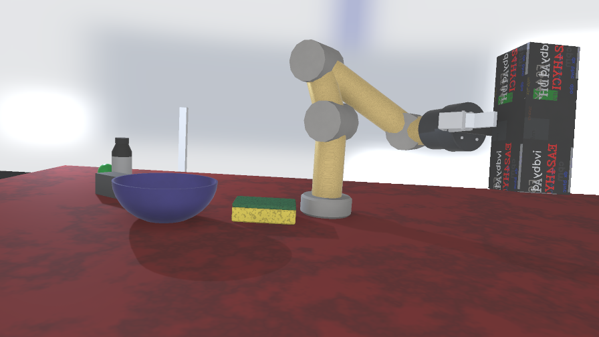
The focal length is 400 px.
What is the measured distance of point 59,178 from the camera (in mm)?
957

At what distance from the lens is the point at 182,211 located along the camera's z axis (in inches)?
24.15

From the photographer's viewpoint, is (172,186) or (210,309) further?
(172,186)

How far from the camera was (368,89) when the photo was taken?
2.518ft

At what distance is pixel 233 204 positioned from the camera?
2.184 ft

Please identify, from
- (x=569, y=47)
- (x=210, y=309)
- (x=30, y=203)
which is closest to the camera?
(x=210, y=309)

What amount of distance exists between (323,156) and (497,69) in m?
0.314

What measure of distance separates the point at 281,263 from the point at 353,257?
3.90 inches

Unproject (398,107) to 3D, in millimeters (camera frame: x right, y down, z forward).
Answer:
(196, -120, 796)

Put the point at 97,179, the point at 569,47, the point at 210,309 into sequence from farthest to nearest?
the point at 97,179 > the point at 569,47 > the point at 210,309

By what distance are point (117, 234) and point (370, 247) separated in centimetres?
35.8

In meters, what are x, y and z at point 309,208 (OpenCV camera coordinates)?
(0.018, 0.074, 0.738)

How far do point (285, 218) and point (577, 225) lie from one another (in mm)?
595

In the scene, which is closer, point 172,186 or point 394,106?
point 172,186

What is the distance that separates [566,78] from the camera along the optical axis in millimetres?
544

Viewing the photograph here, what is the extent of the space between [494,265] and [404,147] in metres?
0.316

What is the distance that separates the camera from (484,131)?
0.689 m

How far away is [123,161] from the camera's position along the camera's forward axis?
0.935 m

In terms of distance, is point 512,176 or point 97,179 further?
point 97,179

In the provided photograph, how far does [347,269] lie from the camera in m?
0.487

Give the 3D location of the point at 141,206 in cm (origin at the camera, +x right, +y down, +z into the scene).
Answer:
(-23.3, 5.7, 59.3)

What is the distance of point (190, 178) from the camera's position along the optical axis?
0.738m

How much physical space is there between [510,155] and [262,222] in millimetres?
389
